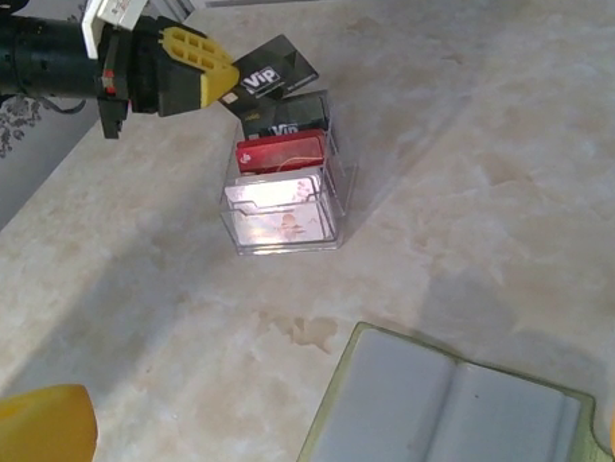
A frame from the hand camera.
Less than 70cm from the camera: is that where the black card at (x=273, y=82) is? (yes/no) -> yes
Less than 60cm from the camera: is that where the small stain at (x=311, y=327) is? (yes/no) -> yes
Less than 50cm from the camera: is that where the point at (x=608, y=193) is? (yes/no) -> yes
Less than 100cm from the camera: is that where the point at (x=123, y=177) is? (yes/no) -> yes
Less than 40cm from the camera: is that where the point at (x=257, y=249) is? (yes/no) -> no
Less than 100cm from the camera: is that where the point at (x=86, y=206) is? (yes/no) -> yes
